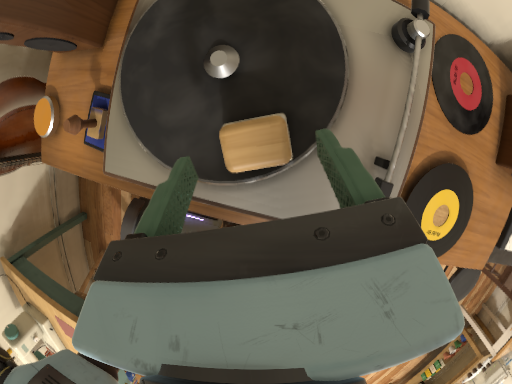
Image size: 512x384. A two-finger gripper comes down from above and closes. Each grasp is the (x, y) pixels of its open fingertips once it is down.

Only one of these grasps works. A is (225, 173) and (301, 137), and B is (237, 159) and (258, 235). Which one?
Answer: A

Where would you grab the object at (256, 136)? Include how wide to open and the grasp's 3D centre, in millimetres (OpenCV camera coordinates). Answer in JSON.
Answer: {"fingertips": [[250, 108], [263, 174]], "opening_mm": 63, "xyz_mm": [1, -46, 199]}

